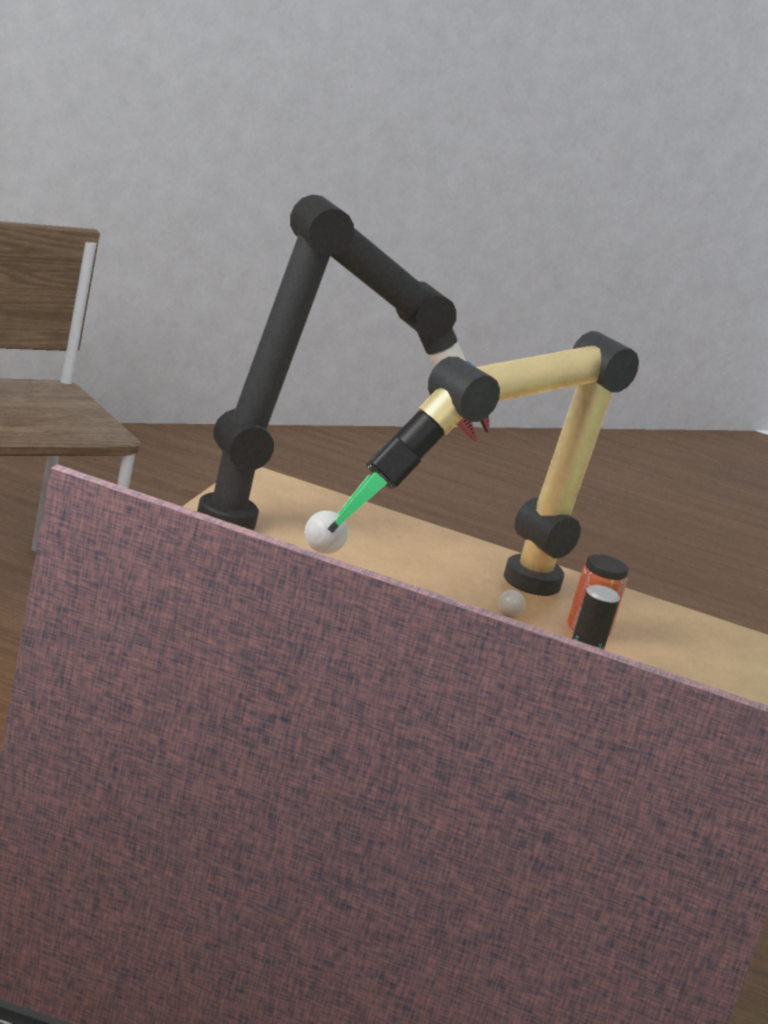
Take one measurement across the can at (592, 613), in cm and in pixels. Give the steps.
Real size ≈ 5.2 cm
Opposite edges: (580, 610), (612, 620)
Size in pixels = √((612 - 580)² + (620 - 610)²) = 34 px
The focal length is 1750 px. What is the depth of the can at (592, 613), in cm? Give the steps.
Depth = focal length × real size / size in pixels = 1750 × 5.2 / 34 = 267.6 cm
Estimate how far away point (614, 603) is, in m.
2.671
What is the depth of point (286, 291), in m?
2.799
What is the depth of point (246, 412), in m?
2.856
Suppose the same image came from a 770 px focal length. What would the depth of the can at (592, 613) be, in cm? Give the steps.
Depth = focal length × real size / size in pixels = 770 × 5.2 / 34 = 117.8 cm
